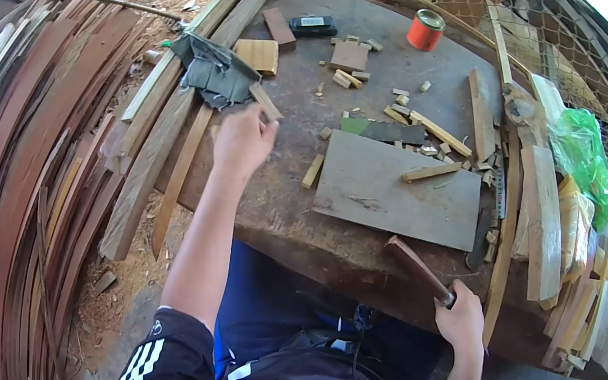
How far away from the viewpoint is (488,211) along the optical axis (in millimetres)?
466

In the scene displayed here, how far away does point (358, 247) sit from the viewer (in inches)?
17.83

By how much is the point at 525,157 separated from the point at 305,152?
1.450 feet

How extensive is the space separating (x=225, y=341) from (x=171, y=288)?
0.247m

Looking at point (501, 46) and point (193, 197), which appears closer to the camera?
point (193, 197)

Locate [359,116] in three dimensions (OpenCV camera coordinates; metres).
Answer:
(0.108, -0.141, 0.515)

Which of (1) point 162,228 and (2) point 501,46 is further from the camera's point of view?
(2) point 501,46

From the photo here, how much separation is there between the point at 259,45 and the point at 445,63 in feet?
1.464

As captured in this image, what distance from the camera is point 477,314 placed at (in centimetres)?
36.0

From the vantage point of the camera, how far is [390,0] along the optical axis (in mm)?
729

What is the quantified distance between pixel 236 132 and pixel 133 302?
120.8 centimetres

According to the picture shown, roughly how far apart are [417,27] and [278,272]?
65.9 cm

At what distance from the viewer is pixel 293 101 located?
20.61 inches

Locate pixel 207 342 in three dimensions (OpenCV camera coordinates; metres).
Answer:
(-0.129, 0.206, 0.317)

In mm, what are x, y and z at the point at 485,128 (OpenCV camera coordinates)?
(388, -132, 489)

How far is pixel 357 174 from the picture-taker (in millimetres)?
460

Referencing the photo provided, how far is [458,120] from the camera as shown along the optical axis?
528 millimetres

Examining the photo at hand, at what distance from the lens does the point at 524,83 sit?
24.02 inches

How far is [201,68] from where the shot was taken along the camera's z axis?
49.0 centimetres

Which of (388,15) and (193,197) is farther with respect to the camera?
(388,15)

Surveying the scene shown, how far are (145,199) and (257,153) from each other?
0.240 meters
